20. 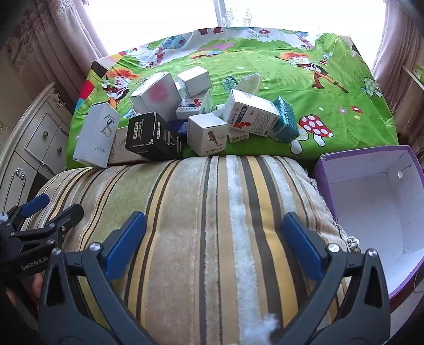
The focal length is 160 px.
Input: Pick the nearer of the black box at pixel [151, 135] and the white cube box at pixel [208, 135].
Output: The black box is nearer the lens.
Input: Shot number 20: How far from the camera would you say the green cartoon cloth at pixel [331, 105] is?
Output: Roughly 10.0 inches.
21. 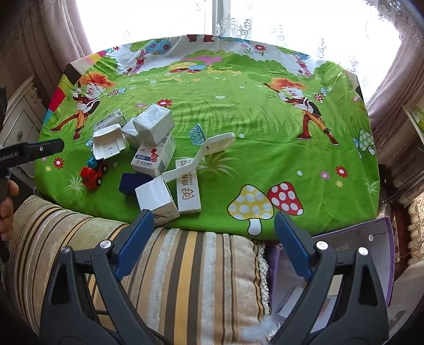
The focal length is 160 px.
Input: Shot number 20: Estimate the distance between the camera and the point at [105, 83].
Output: Around 15.8 inches.
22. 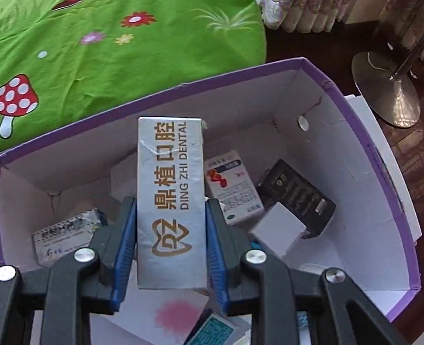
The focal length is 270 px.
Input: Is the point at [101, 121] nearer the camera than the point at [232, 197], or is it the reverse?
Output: The point at [101, 121].
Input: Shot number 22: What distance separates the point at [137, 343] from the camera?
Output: 8.9 inches from the camera.
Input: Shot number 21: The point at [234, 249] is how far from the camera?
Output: Estimated at 6.5 inches.
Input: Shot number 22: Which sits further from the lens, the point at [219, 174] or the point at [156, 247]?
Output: I think the point at [219, 174].
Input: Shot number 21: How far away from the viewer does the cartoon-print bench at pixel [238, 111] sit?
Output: Maybe 12.7 inches.
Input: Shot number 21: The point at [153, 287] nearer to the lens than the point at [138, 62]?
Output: yep
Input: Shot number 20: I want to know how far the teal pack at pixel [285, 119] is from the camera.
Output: Approximately 7.9 inches.
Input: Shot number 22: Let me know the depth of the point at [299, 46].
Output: It's roughly 41.4 inches from the lens.
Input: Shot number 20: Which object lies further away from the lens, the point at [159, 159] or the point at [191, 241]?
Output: The point at [159, 159] is further.
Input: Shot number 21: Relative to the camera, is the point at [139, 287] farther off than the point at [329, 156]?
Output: nope
